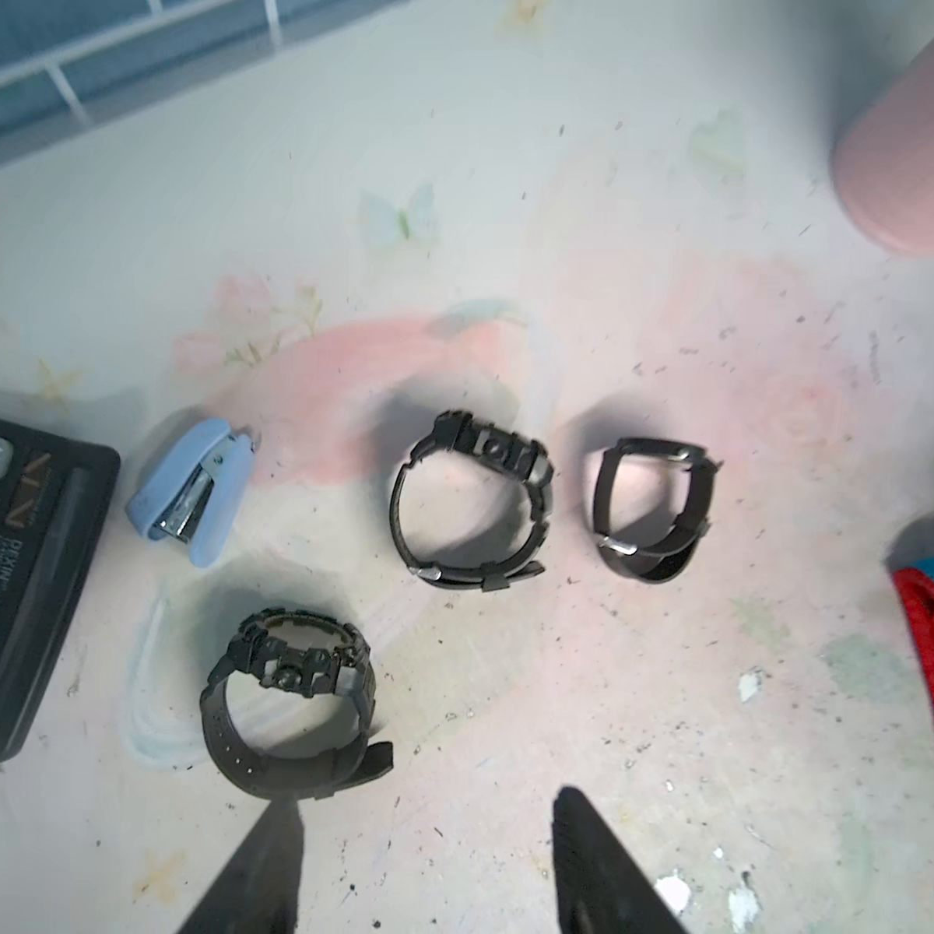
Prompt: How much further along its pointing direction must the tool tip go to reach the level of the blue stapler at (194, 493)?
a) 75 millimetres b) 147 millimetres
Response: b) 147 millimetres

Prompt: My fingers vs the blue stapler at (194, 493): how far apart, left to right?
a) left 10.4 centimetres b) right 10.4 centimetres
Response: a) left 10.4 centimetres

